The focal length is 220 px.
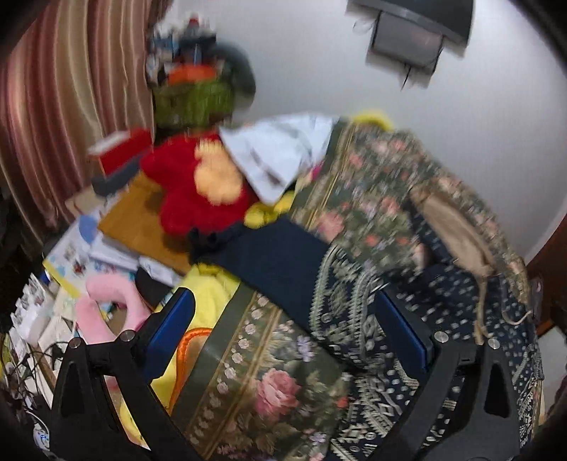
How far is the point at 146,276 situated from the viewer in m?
0.36

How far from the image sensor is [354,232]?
1.209 ft

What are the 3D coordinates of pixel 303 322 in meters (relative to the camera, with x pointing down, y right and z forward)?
(0.104, 0.022, 0.225)

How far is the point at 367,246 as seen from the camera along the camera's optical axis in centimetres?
36.3

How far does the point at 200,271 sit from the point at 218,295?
6.1 centimetres

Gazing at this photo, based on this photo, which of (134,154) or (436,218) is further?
(134,154)

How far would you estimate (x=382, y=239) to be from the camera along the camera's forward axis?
0.37 meters

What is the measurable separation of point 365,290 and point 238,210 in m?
0.26

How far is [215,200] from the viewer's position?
379mm

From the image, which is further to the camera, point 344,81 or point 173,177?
point 344,81

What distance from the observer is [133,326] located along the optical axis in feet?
0.96

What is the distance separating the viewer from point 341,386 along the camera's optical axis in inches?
7.86

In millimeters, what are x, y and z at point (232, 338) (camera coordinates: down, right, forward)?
(112, -53, 200)

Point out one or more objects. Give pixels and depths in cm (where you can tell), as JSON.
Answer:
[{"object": "tan hood", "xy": [457, 227], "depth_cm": 36.4}, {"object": "pink cushion", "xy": [106, 309], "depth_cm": 34.1}, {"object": "white cloth", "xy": [280, 149], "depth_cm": 50.3}, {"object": "red plush toy", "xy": [198, 192], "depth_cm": 36.5}, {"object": "striped curtain", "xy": [53, 89]}]

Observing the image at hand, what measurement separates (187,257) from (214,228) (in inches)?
3.56

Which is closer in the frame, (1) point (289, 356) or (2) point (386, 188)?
(1) point (289, 356)

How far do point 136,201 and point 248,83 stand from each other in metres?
1.21

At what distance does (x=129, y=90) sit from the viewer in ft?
3.03
